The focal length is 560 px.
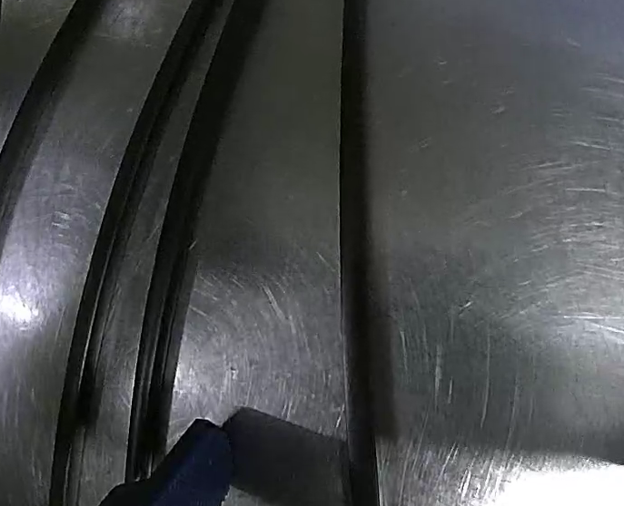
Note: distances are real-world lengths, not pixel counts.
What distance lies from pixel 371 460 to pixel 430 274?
4.7cm

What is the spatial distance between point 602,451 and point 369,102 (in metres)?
0.104

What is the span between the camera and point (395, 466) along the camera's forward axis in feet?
0.412

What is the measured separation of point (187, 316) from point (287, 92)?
64 millimetres

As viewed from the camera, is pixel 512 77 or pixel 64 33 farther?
pixel 64 33

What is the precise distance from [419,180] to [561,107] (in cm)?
4.1

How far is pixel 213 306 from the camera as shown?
0.142m

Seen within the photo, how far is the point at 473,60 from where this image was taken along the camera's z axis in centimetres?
13.4

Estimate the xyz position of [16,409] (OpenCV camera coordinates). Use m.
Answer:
(-0.093, 0.046, 0.151)

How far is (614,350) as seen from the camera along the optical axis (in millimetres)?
116

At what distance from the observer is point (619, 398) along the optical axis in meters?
0.114

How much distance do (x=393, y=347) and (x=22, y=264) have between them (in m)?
0.116

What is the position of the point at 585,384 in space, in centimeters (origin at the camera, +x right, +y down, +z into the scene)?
(6.3, 3.1, 11.7)

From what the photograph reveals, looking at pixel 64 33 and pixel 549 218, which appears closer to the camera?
pixel 549 218

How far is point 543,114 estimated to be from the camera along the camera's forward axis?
128mm

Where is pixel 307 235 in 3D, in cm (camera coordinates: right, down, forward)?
(-0.1, -0.4, 13.9)

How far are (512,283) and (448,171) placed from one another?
31 millimetres

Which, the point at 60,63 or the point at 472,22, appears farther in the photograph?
the point at 60,63

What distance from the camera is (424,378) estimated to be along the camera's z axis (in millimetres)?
127

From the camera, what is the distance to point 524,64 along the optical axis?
13.1 centimetres

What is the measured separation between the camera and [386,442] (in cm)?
12.7
